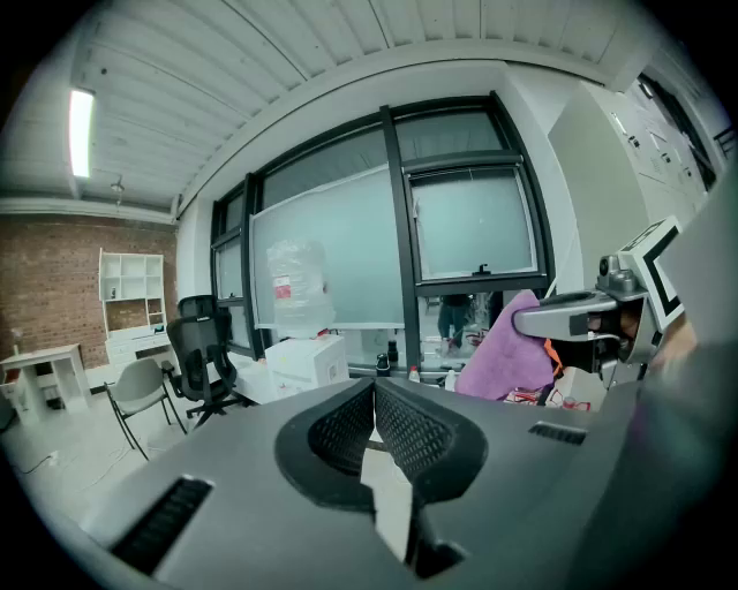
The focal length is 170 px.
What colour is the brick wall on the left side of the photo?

The brick wall is reddish-brown.

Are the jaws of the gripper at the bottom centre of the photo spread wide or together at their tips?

Together at their tips

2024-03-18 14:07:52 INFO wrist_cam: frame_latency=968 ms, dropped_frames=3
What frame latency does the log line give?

968 ms

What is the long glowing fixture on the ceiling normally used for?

Lighting the room

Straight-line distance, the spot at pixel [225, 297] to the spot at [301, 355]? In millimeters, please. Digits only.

2104

